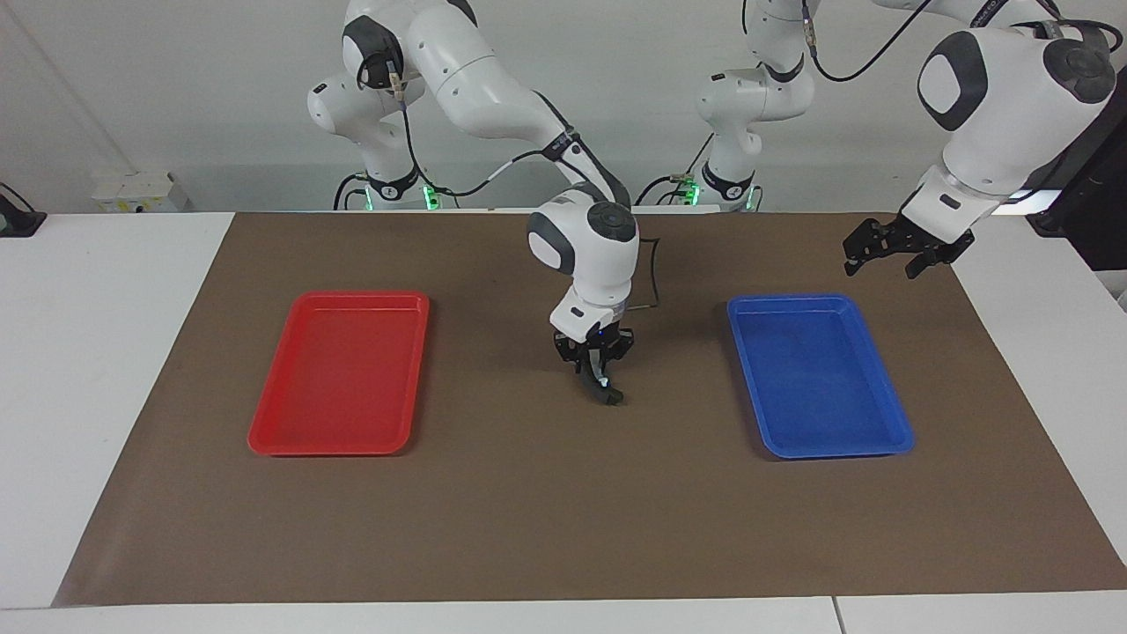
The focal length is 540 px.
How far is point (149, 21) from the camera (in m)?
1.457
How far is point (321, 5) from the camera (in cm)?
144.3
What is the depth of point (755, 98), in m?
1.113
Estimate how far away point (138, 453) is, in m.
0.894
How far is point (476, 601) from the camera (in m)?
0.778
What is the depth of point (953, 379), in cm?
101.2
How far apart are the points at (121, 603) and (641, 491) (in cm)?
76.8
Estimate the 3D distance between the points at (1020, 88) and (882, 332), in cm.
62.9
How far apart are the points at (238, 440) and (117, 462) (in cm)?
18.4
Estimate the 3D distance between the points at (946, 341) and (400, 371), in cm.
105.5
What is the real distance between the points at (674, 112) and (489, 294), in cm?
104.0
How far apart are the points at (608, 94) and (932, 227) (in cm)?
127.6
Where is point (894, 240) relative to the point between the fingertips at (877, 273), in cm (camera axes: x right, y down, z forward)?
-2.4, -3.6, -8.2
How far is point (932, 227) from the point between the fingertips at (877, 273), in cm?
20.2
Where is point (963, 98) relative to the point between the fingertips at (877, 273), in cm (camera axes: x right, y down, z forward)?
-4.0, -16.6, -22.5
